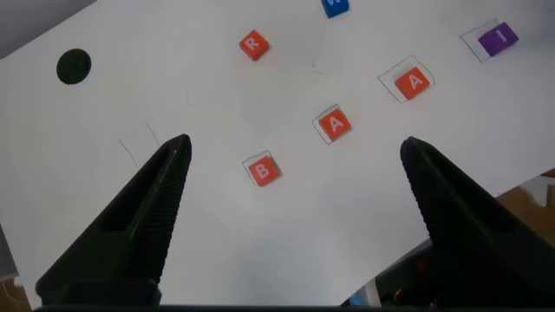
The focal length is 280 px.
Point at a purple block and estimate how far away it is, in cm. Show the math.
Location: (499, 38)
Edge pixels: (492, 29), (504, 48)
Apparent span = sqrt((504 - 492)^2 + (48 - 29)^2) = 22 px
Real span: about 2.9 cm
Distance from the camera = focal length * real span / apparent span = 280 * 2.9 / 22 = 36.9 cm
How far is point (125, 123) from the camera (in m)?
0.413
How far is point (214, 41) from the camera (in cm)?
41.4
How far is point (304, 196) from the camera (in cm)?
36.9
